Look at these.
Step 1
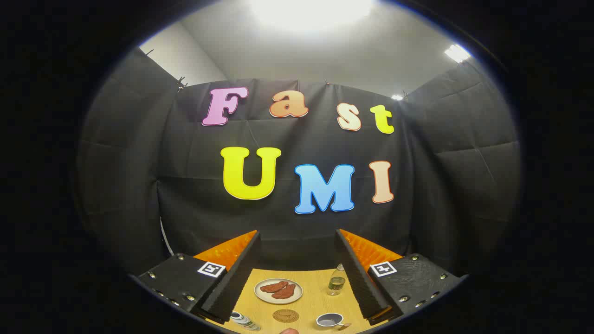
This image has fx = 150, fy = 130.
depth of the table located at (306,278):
56.9 cm
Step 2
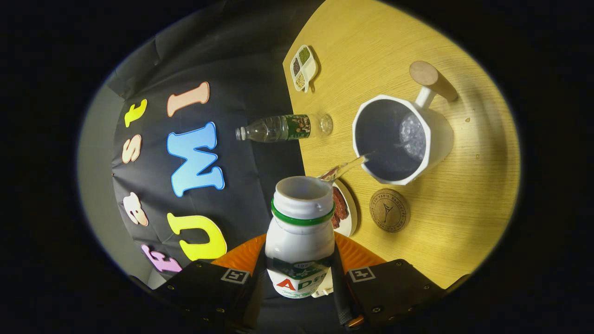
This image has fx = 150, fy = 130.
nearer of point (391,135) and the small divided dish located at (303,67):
Point (391,135)
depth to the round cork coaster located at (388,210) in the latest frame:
26.0 cm
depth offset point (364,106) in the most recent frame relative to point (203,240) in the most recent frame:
-41.6 cm
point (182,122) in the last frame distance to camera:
58.0 cm
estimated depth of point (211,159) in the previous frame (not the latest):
69.5 cm
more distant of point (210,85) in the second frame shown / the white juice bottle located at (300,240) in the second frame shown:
Point (210,85) in the second frame shown
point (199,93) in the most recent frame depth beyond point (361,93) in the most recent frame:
34.1 cm
